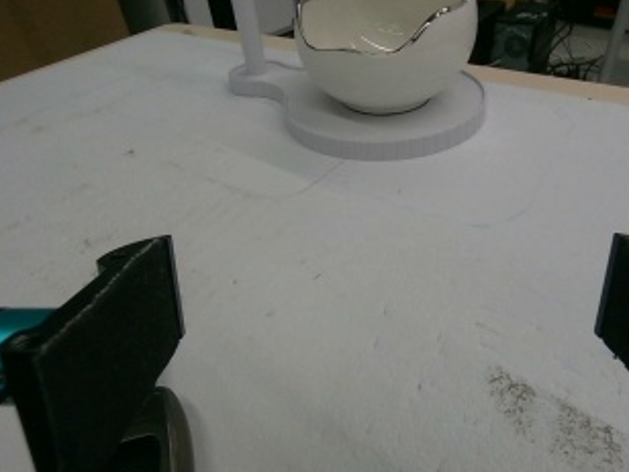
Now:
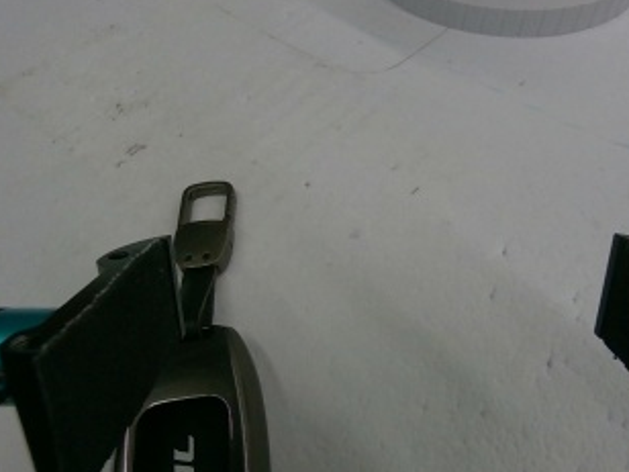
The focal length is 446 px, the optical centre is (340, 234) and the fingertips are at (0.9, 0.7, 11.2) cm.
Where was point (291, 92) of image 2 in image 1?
[223, 217]
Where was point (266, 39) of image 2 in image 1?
[205, 181]
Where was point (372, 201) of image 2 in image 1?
[285, 287]
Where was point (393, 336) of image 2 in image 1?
[298, 383]
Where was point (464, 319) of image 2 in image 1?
[354, 364]
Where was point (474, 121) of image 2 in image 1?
[363, 222]
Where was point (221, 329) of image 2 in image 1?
[159, 389]
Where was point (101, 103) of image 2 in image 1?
[72, 241]
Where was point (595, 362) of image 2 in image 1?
[453, 381]
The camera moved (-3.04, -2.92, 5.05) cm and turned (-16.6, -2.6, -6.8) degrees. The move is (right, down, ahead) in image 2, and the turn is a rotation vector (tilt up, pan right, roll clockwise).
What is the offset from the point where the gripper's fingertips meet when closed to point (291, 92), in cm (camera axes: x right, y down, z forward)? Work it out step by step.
Same point in image 1: (223, 217)
Lens distortion: small
With the camera's turn undone = (223, 217) rotated by (16.6, 2.6, 6.8) degrees = (249, 70)
Shift in x = 249 − 291 = -42 px
Pixels from centre = 249 − 340 = -91 px
Depth = (focal length × move right − pixels from centre × move ahead) ÷ shift = (446 × (-3.04) − (-91) × 5.05) ÷ (-42) = (-1355.84 − (-459.55)) ÷ (-42) = -896.29 ÷ (-42) = 21.3 cm
Right of the camera = (x − centre x) × depth ÷ focal length = (291 − 340) × 21.3 ÷ 446 = -2.3 cm
Down from the camera = (y − centre y) × depth ÷ focal length = (92 − 234) × 21.3 ÷ 446 = -6.8 cm
From the fingertips = (right, down, depth) − fingertips = (-2.3, -6.8, 21.3) − (0.9, 0.7, 11.2) = (-3.2, -7.5, 10.1) cm
If I closed now, would that point be between the fingertips? no
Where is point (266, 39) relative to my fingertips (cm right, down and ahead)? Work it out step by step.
Same point in image 1: (205, 181)
Lens distortion: small
With the camera's turn undone = (205, 181) rotated by (16.6, 2.6, 6.8) degrees = (232, 27)
Shift in x = 232 − 266 = -34 px
Pixels from centre = 232 − 340 = -108 px
Depth = (focal length × move right − pixels from centre × move ahead) ÷ shift = (446 × (-3.04) − (-108) × 5.05) ÷ (-34) = (-1355.84 − (-545.4)) ÷ (-34) = -810.44 ÷ (-34) = 23.8 cm
Right of the camera = (x − centre x) × depth ÷ focal length = (266 − 340) × 23.8 ÷ 446 = -3.9 cm
Down from the camera = (y − centre y) × depth ÷ focal length = (39 − 234) × 23.8 ÷ 446 = -10.4 cm
From the fingertips = (right, down, depth) − fingertips = (-3.9, -10.4, 23.8) − (0.9, 0.7, 11.2) = (-4.8, -11.1, 12.6) cm
If I closed now, would that point be between the fingertips? no
